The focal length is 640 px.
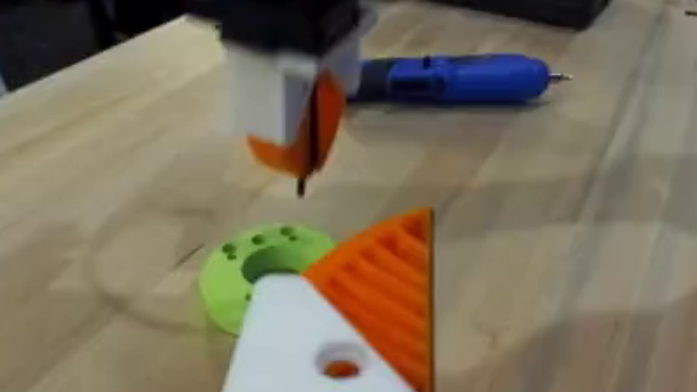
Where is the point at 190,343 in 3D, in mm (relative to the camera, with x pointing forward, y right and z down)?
(381, -91, 86)

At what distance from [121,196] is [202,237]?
0.087m

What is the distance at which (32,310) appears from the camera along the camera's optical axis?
1.349ft

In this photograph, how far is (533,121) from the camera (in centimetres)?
57.9

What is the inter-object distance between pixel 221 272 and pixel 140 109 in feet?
0.914

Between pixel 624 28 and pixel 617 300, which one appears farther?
pixel 624 28

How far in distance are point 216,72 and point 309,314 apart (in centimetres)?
57.6

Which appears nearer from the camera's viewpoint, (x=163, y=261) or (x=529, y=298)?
(x=529, y=298)

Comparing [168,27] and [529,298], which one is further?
[168,27]

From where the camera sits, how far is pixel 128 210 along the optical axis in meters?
0.491

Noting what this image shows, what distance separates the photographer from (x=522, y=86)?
0.580 meters

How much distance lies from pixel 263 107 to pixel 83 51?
296.7 centimetres

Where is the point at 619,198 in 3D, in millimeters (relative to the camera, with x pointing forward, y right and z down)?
(477, 211, 2)

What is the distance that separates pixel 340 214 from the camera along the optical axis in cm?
47.5

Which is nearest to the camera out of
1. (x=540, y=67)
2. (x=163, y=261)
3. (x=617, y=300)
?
(x=617, y=300)

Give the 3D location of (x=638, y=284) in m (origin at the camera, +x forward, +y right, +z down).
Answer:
(0.401, 0.191, 0.058)

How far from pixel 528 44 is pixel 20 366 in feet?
1.934

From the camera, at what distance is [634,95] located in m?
0.617

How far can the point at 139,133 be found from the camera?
0.584 m

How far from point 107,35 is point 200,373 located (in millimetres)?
2696

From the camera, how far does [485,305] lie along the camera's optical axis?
1.287 ft

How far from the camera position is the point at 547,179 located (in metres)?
0.503

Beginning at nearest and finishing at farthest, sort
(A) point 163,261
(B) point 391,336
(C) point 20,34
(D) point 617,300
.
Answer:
(B) point 391,336 < (D) point 617,300 < (A) point 163,261 < (C) point 20,34
